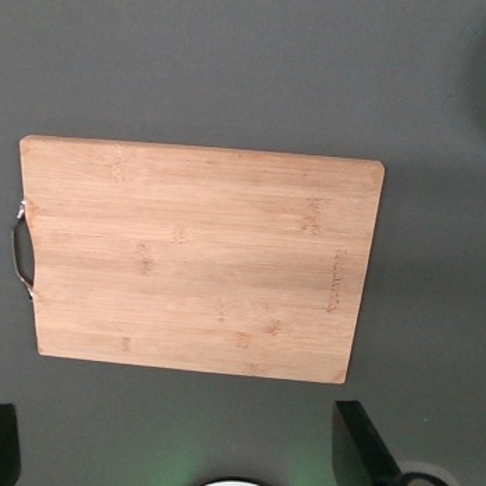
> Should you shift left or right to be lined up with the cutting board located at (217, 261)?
right
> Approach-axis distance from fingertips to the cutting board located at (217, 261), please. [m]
0.359
